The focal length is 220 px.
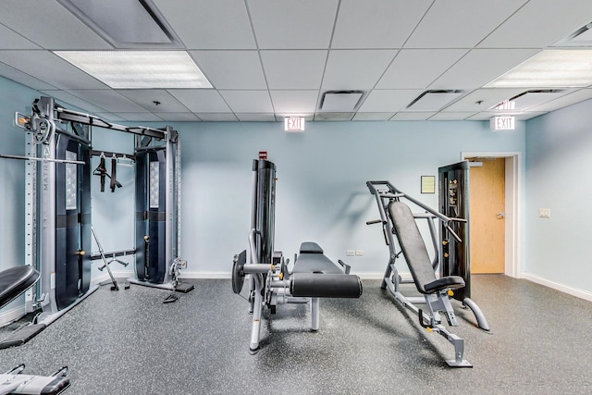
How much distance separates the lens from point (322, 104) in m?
3.02

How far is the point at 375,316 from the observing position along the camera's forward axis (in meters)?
2.53

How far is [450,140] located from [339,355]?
3.66 meters

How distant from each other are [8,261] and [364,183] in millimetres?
4557

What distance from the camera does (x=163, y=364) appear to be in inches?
71.2

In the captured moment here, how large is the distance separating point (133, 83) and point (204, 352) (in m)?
2.93

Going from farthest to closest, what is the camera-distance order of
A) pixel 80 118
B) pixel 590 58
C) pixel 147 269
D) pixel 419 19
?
pixel 147 269 > pixel 80 118 > pixel 590 58 > pixel 419 19

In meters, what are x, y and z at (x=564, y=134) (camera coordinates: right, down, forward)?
(3.81, -0.89, 3.13)

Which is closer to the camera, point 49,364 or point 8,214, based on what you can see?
point 49,364

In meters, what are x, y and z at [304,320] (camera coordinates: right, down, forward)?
(0.10, 1.36, 2.44)

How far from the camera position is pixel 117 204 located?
3.65 m

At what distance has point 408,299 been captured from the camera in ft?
8.52

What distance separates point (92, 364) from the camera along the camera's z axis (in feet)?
5.87

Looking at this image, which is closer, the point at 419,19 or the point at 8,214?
the point at 419,19

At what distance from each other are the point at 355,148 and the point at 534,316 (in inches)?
119

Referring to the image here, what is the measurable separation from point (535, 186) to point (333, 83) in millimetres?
3693

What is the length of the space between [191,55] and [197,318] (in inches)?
106

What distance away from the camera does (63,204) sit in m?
2.51

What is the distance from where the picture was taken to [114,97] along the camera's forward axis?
2.88m

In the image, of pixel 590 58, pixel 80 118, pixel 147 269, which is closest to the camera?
pixel 590 58

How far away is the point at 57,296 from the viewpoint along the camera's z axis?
97.3 inches

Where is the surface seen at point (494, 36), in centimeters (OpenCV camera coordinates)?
(159, -129, 177)

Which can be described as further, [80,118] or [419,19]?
[80,118]
